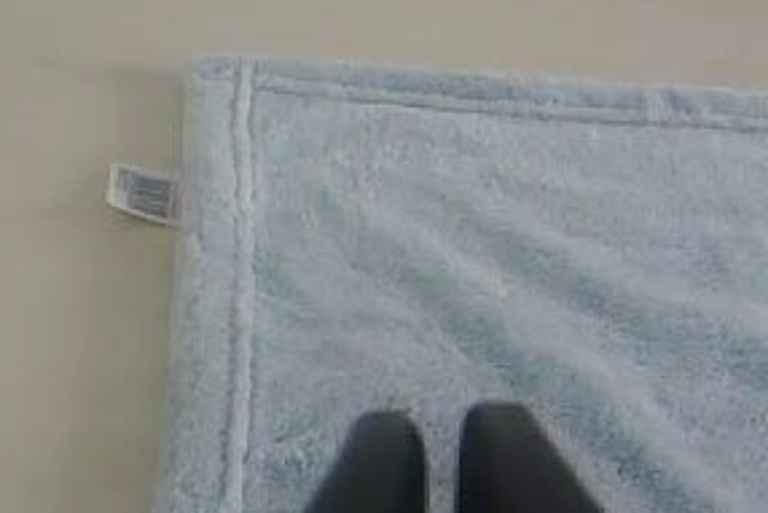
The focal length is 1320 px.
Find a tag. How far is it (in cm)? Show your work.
Position in the image: (143, 192)
Edges: (109, 188), (178, 201)
Apparent size = √((178 − 109)² + (201 − 188)²) = 70 px
Actual size ≈ 2.2 cm
Distance from the camera = focal length × actual size ÷ apparent size = 1320 × 2.2 ÷ 70 = 41.5 cm
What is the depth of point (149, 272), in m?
0.393
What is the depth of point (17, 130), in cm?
44.3
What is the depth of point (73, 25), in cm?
50.2
